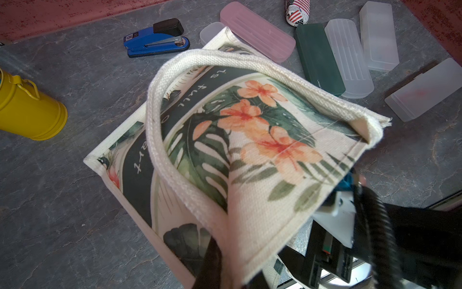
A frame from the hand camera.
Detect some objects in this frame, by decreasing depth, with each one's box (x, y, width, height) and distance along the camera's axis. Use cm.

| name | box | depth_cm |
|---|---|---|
| american flag pattern object | [285, 0, 25, 27] | 42.4 |
| pink plastic case | [220, 2, 76, 61] | 41.8 |
| dark green plastic case | [294, 23, 51, 73] | 38.8 |
| blue stapler | [124, 18, 66, 40] | 38.7 |

